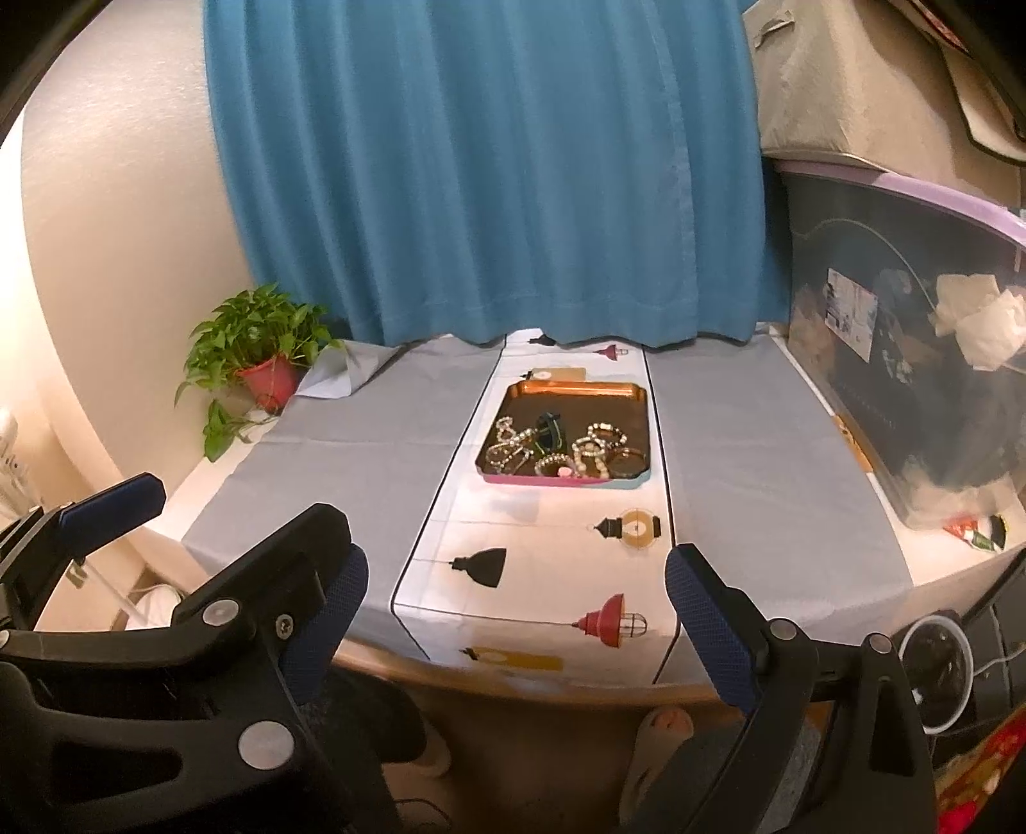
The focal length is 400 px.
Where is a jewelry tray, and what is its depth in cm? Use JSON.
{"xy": [582, 403], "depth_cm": 69.3}
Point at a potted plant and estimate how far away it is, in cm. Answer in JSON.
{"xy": [258, 340], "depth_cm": 73.9}
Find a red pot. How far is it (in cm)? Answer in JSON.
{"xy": [272, 380], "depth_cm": 78.5}
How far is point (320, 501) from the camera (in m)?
0.582
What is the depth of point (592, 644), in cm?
37.7
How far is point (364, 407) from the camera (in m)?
0.802
